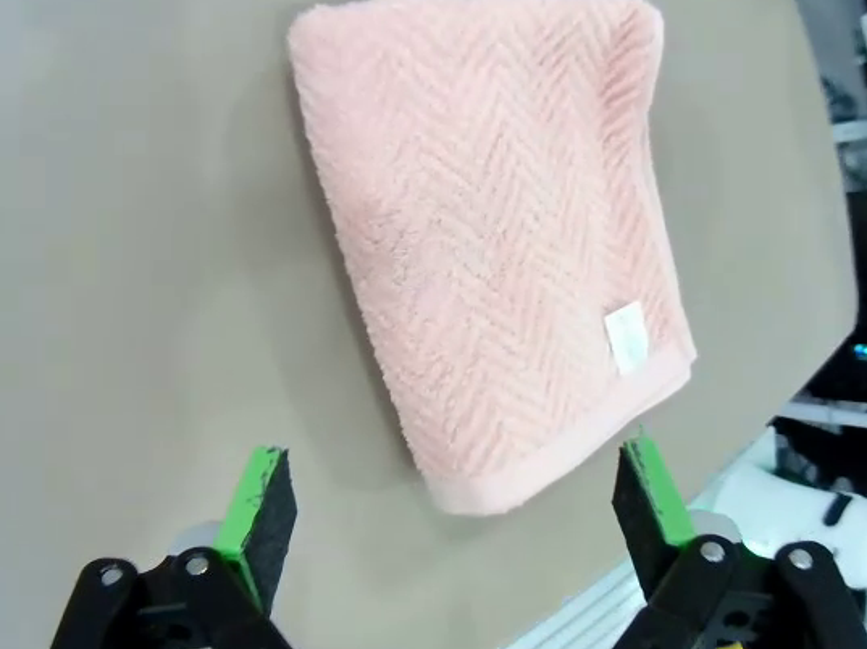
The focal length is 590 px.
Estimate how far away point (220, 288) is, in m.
0.259
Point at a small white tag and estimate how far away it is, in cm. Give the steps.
Position in the image: (625, 338)
Edges: (621, 307), (637, 372)
Span in pixels = √((637 - 621)² + (372 - 307)²) = 67 px
Real span ≈ 3.9 cm
Depth = focal length × real span / span in pixels = 590 × 3.9 / 67 = 34.3 cm
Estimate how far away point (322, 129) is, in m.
0.240
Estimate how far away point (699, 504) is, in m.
0.674
